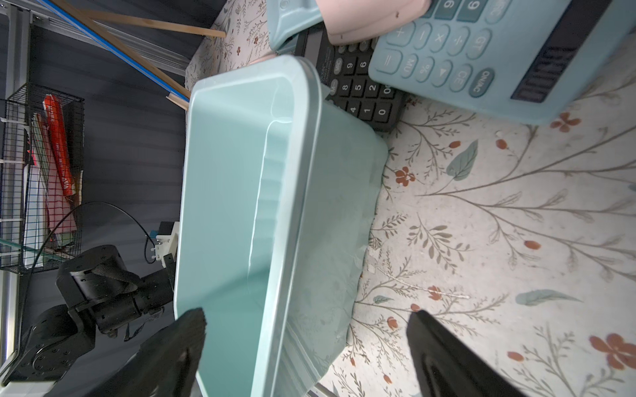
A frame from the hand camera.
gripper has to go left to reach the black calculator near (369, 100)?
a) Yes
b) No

b

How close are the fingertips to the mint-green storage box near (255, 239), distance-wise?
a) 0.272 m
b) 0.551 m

a

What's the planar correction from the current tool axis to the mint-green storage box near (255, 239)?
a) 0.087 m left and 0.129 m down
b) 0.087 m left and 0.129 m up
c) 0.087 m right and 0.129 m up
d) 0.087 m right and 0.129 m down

a

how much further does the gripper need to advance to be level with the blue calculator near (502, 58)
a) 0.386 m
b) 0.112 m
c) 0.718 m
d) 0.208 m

b

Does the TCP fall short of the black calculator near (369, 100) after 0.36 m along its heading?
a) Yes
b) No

b

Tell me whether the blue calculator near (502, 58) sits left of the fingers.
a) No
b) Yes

a

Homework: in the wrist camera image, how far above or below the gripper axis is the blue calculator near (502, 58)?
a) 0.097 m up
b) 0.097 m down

a

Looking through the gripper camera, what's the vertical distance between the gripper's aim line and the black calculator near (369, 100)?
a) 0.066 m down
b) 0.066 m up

b

